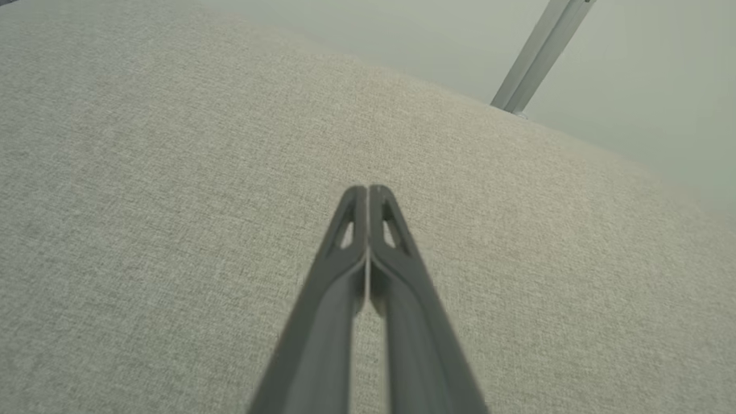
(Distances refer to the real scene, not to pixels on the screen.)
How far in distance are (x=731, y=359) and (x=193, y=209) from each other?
1.134 ft

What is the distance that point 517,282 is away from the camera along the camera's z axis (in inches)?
9.53

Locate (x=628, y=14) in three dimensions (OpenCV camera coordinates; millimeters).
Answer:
(450, -332, 652)

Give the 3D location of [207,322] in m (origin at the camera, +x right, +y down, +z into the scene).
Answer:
(-0.070, 0.050, 0.172)

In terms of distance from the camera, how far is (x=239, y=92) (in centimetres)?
28.9

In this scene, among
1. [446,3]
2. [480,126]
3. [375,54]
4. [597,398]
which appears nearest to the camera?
[597,398]

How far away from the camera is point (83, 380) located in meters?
0.147

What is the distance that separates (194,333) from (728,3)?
907 mm

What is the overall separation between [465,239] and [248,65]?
227 mm

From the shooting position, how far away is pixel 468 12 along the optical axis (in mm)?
668

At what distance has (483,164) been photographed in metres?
0.324

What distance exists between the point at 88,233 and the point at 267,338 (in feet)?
0.324

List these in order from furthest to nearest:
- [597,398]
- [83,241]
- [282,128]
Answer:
[282,128], [597,398], [83,241]

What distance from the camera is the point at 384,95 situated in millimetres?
361

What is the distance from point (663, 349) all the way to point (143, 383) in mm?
281

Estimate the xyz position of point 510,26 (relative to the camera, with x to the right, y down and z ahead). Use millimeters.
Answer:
(255, -322, 679)

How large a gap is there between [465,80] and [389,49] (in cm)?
16.0

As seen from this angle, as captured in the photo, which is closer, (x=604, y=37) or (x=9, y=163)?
(x=9, y=163)

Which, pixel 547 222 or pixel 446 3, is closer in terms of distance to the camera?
pixel 547 222

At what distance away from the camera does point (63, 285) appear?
164 millimetres

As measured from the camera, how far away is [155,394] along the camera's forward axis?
15.1cm

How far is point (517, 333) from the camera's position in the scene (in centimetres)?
21.8
